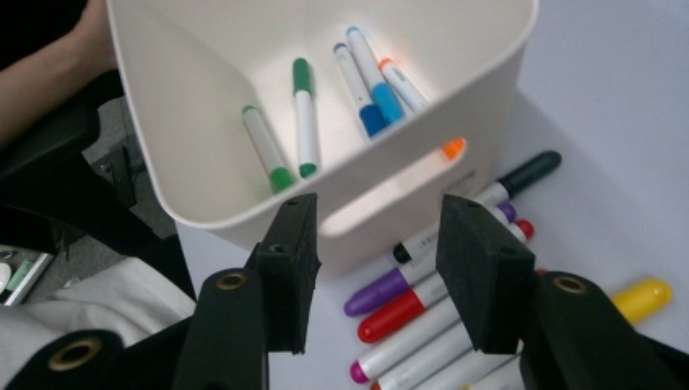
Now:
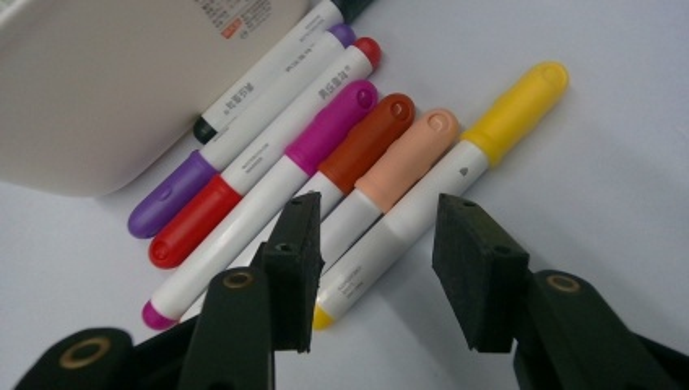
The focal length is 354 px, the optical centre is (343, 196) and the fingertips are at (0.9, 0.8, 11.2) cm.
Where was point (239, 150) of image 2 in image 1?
[426, 275]
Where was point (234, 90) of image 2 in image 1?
[429, 231]
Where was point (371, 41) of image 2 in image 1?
[529, 224]
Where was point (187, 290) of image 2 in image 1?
[383, 362]
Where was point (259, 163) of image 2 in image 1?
[440, 290]
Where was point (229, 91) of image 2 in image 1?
[425, 231]
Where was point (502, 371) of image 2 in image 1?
out of view
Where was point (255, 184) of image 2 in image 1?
[435, 304]
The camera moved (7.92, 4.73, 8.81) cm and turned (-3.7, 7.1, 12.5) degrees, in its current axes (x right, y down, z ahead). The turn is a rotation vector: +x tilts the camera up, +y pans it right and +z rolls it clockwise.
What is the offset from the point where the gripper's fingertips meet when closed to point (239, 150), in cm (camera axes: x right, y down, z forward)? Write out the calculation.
In image 1: (426, 275)
Lens distortion: small
Without the rotation = (426, 275) rotated by (3.7, -7.1, -12.5) degrees = (393, 236)
Disparity in x = 393 − 239 = 154 px
Pixels from centre = 393 − 343 = 50 px
Depth = (focal length × move right − pixels from centre × move ahead) ÷ disparity = (354 × 7.92 − 50 × 8.81) ÷ 154 = (2803.68 − 440.5) ÷ 154 = 2363.18 ÷ 154 = 15.3 cm
Right of the camera = (x − centre x) × depth ÷ focal length = (239 − 343) × 15.3 ÷ 354 = -4.5 cm
Down from the camera = (y − centre y) × depth ÷ focal length = (150 − 196) × 15.3 ÷ 354 = -2.0 cm
Offset = (right, down, depth) − fingertips = (-4.5, -2.0, 15.3) − (0.9, 0.8, 11.2) = (-5.4, -2.8, 4.1) cm
Between the fingers? no
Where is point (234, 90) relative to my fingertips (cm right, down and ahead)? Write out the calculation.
In image 1: (429, 231)
Lens distortion: small
Without the rotation = (429, 231) rotated by (3.7, -7.1, -12.5) degrees = (387, 193)
Disparity in x = 387 − 234 = 153 px
Pixels from centre = 387 − 343 = 44 px
Depth = (focal length × move right − pixels from centre × move ahead) ÷ disparity = (354 × 7.92 − 44 × 8.81) ÷ 153 = (2803.68 − 387.64) ÷ 153 = 2416.04 ÷ 153 = 15.8 cm
Right of the camera = (x − centre x) × depth ÷ focal length = (234 − 343) × 15.8 ÷ 354 = -4.9 cm
Down from the camera = (y − centre y) × depth ÷ focal length = (90 − 196) × 15.8 ÷ 354 = -4.7 cm
Offset = (right, down, depth) − fingertips = (-4.9, -4.7, 15.8) − (0.9, 0.8, 11.2) = (-5.8, -5.5, 4.6) cm
Between the fingers? no
